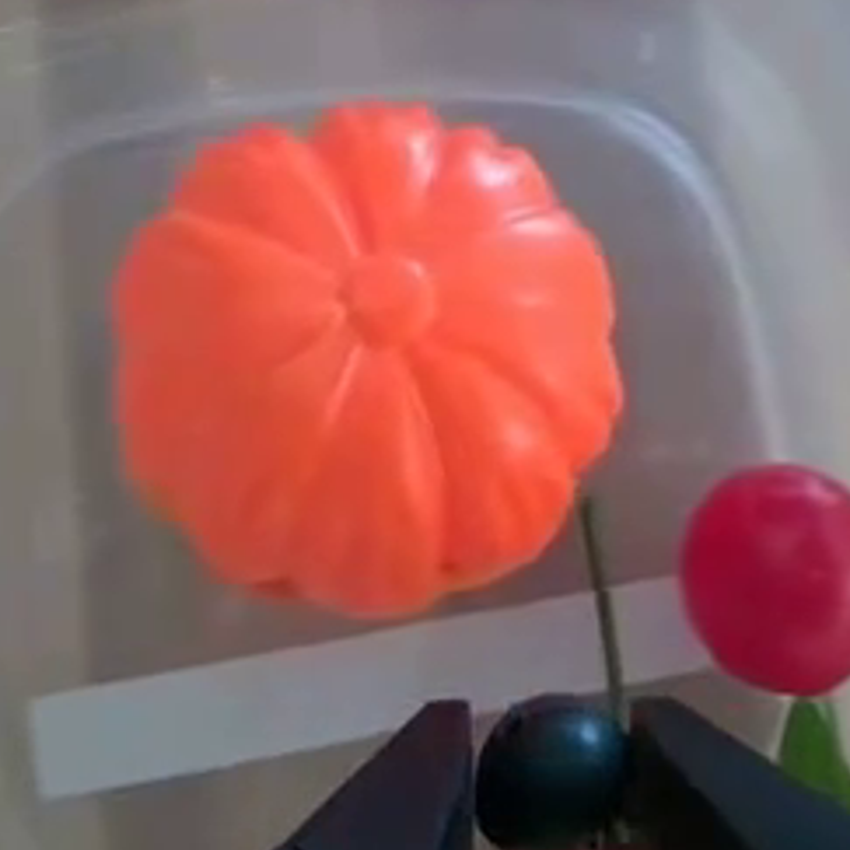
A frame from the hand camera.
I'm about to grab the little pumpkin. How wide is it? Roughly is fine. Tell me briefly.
The little pumpkin has a width of 2 inches.

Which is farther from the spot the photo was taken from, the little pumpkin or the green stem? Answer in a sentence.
Ranking the little pumpkin and the green stem by depth, the farther comes out as the green stem.

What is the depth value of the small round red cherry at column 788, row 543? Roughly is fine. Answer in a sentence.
Measured from the camera, the small round red cherry at column 788, row 543 is 5 inches away.

